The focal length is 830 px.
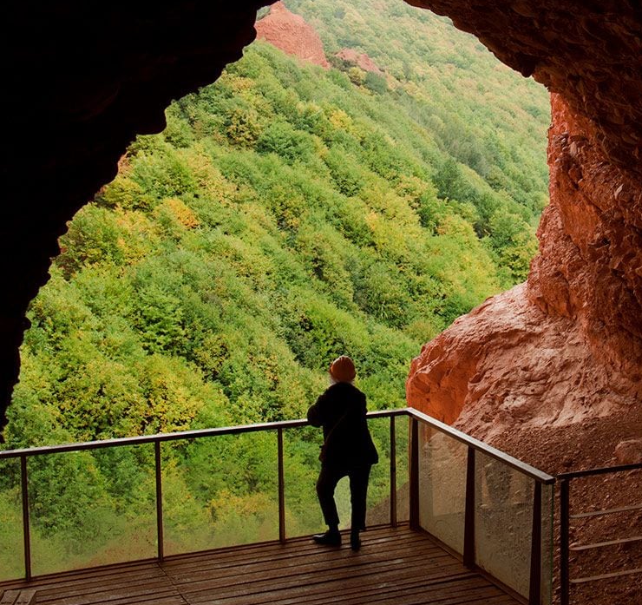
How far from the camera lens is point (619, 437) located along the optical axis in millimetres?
10065

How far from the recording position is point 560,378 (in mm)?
11701

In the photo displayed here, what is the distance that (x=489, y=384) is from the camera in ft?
40.7

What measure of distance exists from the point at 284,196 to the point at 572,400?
15.8 meters

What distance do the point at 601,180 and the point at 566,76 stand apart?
291cm

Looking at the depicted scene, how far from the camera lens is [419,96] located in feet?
117

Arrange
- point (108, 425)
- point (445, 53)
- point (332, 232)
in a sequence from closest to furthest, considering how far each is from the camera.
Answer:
point (108, 425), point (332, 232), point (445, 53)

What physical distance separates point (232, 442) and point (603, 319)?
595 centimetres

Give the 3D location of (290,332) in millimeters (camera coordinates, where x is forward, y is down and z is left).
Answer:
(22162, 809, 820)

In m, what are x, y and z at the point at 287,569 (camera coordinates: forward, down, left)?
(7.23, 2.32, 0.29)

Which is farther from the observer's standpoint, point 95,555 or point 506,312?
point 506,312

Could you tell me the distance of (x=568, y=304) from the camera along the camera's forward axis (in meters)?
12.2

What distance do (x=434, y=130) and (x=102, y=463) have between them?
28741 millimetres

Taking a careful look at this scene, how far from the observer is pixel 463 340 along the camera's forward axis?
13.2m

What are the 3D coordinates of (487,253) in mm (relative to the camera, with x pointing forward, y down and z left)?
(27916, -1633, -5583)

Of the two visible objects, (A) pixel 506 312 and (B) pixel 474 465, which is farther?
(A) pixel 506 312

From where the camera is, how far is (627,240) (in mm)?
10489

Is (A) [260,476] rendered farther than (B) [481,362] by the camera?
No

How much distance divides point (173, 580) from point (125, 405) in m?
12.0

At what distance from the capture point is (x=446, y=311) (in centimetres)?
2496

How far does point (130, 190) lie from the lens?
23310mm

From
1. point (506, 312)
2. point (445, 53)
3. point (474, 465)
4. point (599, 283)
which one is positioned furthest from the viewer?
point (445, 53)

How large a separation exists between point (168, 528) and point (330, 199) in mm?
19736
